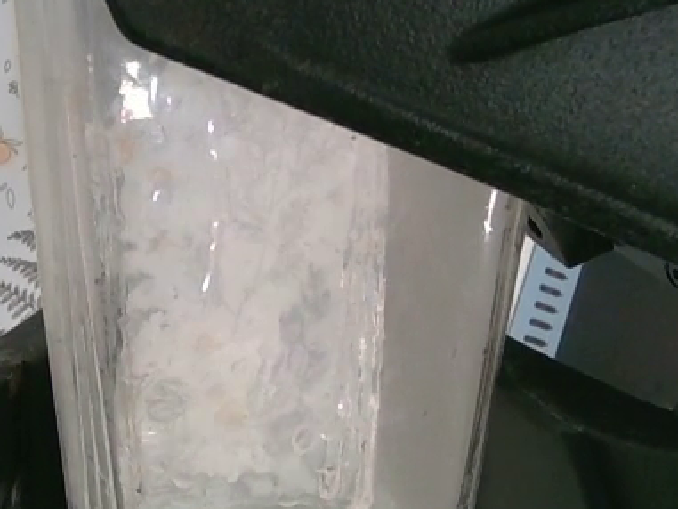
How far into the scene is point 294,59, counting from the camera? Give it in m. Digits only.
0.063
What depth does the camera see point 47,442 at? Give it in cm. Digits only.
10.2
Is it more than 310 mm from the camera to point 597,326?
Yes.
